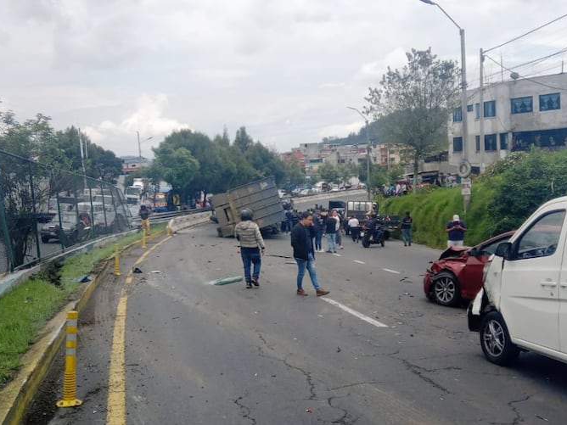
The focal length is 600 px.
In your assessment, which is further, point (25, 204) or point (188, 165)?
point (188, 165)

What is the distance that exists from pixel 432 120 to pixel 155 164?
2699cm

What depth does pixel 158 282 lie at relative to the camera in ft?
47.4

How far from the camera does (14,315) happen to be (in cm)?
860

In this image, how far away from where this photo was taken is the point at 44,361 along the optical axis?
22.8ft

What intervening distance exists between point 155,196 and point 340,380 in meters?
55.2

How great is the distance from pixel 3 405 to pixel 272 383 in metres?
2.65

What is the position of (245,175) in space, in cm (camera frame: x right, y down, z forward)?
(-410, -404, 6465)

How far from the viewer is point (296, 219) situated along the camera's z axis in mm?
32449

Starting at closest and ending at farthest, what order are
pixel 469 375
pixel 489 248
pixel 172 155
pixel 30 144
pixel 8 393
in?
1. pixel 8 393
2. pixel 469 375
3. pixel 489 248
4. pixel 30 144
5. pixel 172 155

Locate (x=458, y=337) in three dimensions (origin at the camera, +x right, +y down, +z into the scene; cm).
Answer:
(246, 176, 850)

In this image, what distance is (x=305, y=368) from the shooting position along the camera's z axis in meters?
6.94

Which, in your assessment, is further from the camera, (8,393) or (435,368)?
(435,368)

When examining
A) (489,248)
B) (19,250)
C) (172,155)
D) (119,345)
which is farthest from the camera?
(172,155)

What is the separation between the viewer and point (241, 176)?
64258 mm

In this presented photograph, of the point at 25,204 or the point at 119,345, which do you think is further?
the point at 25,204

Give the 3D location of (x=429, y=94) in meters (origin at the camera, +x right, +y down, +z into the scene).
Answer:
(8.81, -7.11, 36.35)

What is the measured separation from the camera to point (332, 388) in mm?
6240

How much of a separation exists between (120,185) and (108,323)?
61.9 meters

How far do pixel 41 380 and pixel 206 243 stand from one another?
21599mm

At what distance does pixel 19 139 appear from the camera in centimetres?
1534

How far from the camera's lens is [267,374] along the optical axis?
6736 mm

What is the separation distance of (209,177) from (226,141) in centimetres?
941
